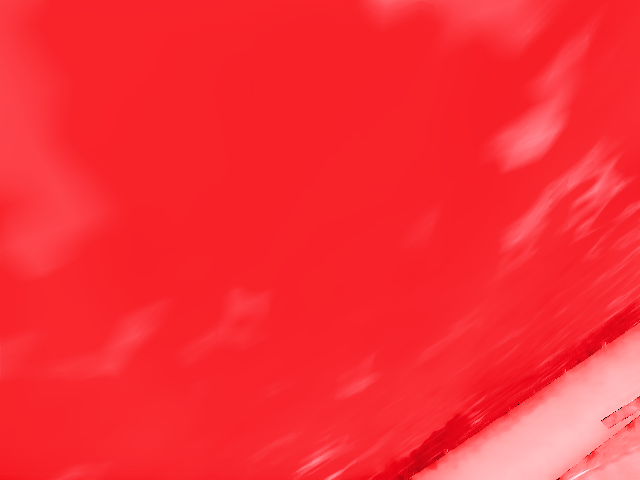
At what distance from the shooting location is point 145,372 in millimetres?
120

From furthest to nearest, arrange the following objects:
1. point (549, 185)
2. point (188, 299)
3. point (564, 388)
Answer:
1. point (564, 388)
2. point (549, 185)
3. point (188, 299)

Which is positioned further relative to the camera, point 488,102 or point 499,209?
point 499,209

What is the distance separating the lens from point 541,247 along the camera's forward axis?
222mm

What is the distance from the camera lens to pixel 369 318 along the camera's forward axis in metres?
0.173

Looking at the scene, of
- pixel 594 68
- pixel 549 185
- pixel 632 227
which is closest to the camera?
pixel 594 68

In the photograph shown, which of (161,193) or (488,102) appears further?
(488,102)

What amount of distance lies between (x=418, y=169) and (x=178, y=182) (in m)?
0.059

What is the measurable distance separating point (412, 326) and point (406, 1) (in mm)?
149

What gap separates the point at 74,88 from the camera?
0.061 metres

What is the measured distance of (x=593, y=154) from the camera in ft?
0.562

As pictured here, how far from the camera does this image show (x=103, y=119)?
6.6cm

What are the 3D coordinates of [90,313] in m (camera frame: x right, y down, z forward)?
(-0.042, 0.014, 0.093)

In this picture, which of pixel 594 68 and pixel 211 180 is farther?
pixel 594 68

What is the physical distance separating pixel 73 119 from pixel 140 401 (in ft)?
0.287

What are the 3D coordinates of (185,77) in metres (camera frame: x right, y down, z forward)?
(-0.018, -0.022, 0.068)

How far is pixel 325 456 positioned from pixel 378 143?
0.845 feet

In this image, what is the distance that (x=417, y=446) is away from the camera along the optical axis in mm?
532

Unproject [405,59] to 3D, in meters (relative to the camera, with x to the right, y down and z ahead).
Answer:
(0.015, -0.031, 0.088)

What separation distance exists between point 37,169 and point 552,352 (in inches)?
23.08

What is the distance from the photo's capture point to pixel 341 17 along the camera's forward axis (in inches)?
2.92

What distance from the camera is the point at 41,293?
83 millimetres

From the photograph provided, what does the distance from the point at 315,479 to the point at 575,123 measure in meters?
0.297
